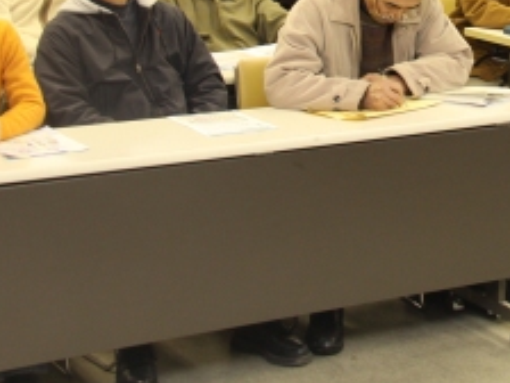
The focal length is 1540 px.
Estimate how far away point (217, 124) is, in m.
4.559
